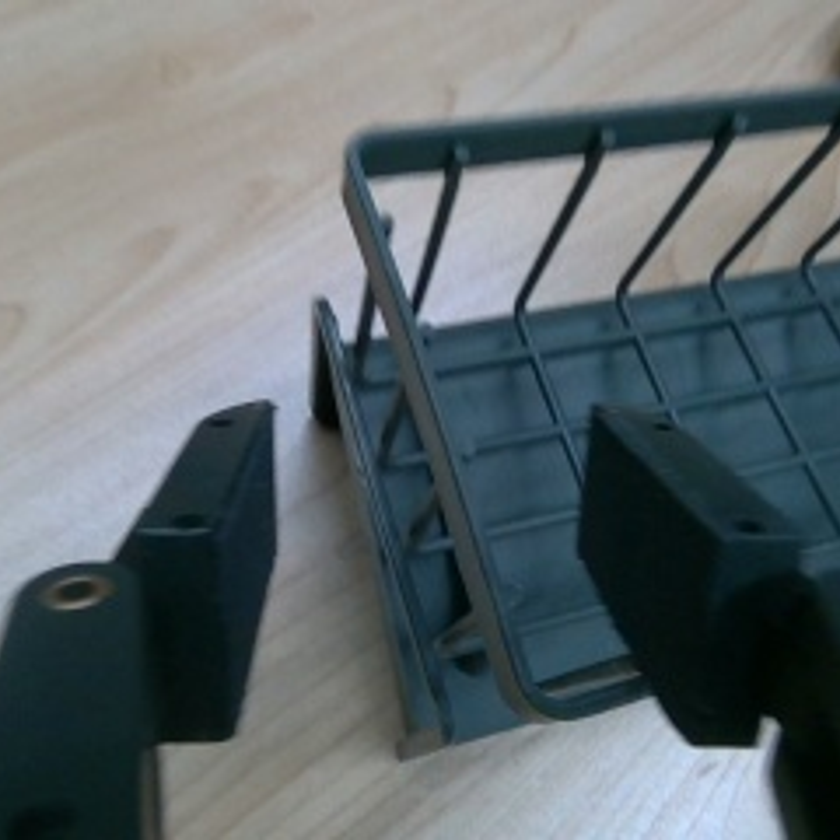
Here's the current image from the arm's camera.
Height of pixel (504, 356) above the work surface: 37 mm
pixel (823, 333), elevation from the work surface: 35 mm
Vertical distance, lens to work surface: 195 mm
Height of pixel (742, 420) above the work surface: 33 mm
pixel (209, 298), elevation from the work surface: 0 mm
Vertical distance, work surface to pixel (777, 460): 34 mm
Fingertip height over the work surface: 90 mm
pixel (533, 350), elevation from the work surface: 38 mm
